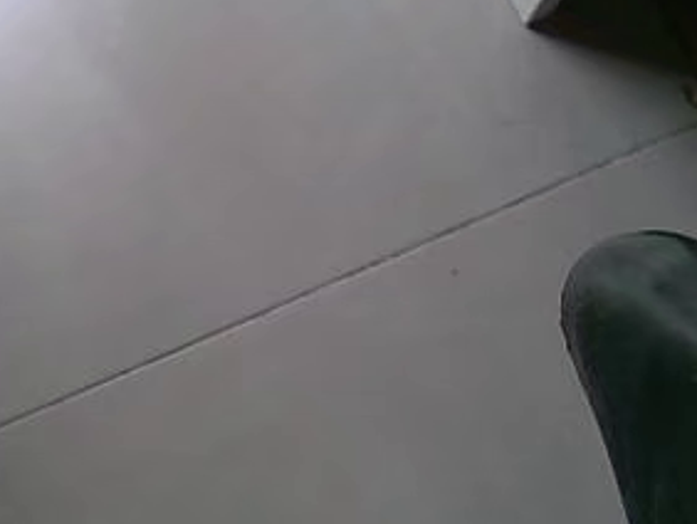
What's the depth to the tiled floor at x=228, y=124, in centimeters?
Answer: That's 68.1 cm.
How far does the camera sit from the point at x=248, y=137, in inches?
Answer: Maybe 26.8 in.
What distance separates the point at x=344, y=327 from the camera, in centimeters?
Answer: 67.2 cm from the camera.
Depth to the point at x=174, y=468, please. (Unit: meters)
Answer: The point at x=174, y=468 sits about 0.655 m away.
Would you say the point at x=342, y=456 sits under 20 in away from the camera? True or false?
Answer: False
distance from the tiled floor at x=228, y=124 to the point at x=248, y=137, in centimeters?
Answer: approx 1.6 cm
